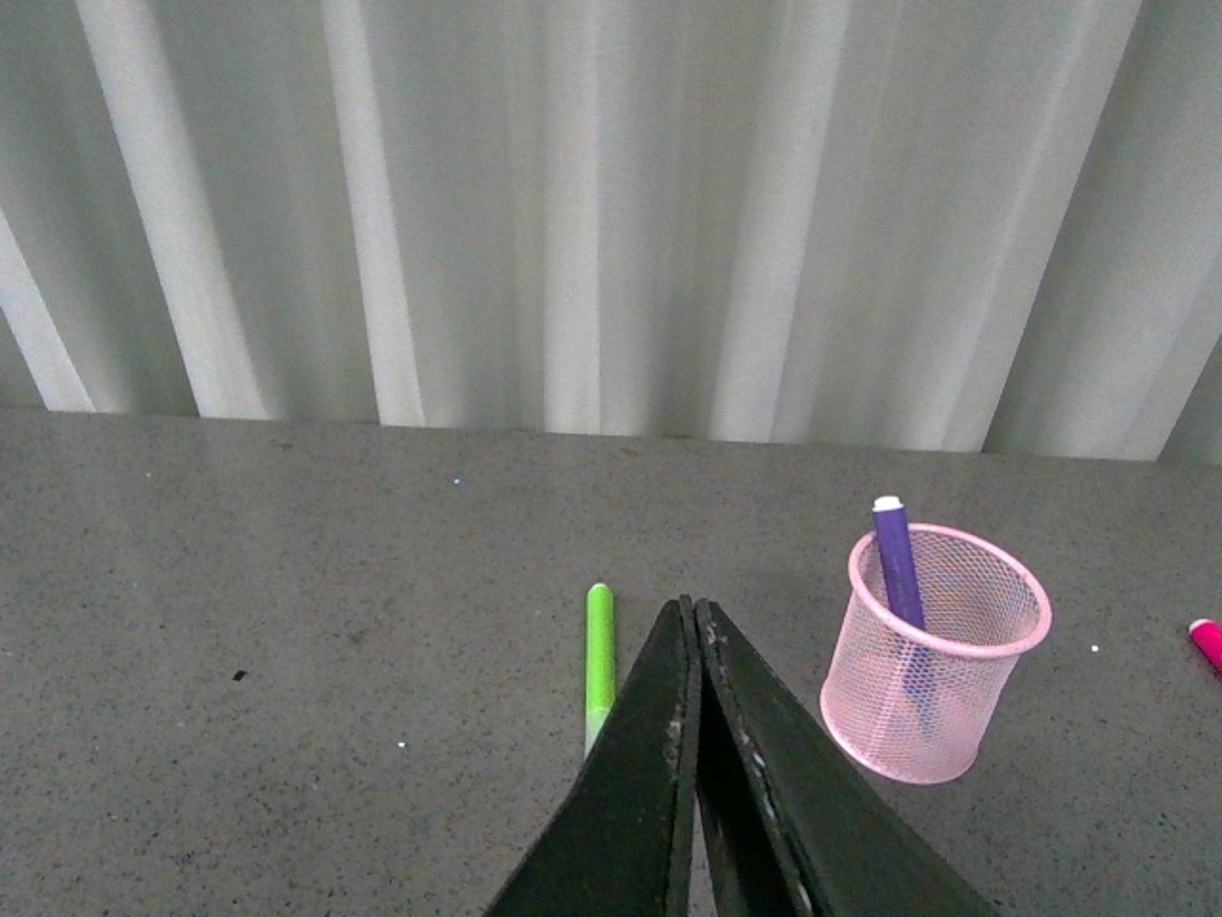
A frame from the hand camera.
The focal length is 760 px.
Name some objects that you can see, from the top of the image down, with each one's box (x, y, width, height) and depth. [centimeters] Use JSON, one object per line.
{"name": "purple marker", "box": [873, 495, 53, 135], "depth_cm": 37.3}
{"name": "pink mesh cup", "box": [821, 523, 231, 260], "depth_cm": 35.1}
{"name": "green marker", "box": [584, 583, 33, 172], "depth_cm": 45.0}
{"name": "pink marker", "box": [1190, 619, 32, 53], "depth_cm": 46.4}

